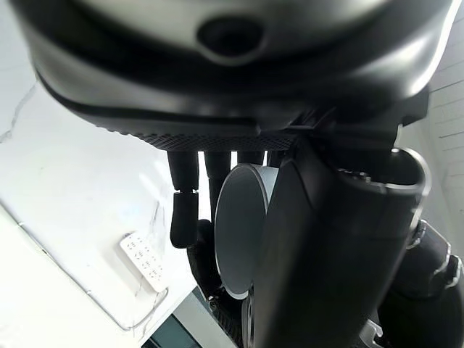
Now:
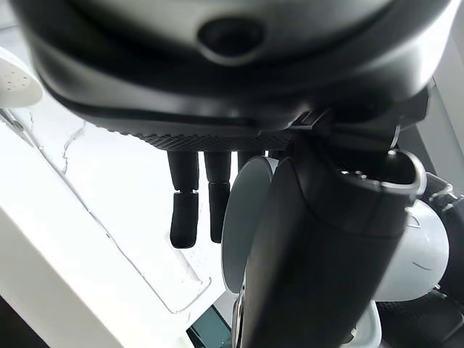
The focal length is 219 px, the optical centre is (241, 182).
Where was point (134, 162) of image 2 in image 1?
[76, 170]
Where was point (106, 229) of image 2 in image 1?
[42, 244]
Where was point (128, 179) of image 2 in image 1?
[69, 188]
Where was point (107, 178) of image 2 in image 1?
[43, 188]
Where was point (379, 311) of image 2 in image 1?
hidden
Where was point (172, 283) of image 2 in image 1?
[123, 298]
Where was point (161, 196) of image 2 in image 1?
[109, 206]
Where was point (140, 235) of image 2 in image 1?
[84, 250]
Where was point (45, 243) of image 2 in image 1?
out of view
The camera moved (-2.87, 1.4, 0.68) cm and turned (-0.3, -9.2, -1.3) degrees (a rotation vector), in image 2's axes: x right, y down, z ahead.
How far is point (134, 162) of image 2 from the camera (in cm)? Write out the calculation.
Same point in image 1: (76, 170)
Lens distortion: small
With the camera's turn undone = (76, 170) rotated by (0.3, 9.2, 1.3) degrees = (126, 167)
Parallax in x = 126 - 134 = -8 px, too small to triangulate
Depth ~ 70.6 cm
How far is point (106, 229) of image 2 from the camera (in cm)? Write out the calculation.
Same point in image 1: (42, 244)
Lens distortion: small
With the camera's turn undone = (42, 244) rotated by (0.3, 9.2, 1.3) degrees = (98, 232)
Parallax in x = 98 - 106 = -8 px, too small to triangulate
Depth ~ 64.1 cm
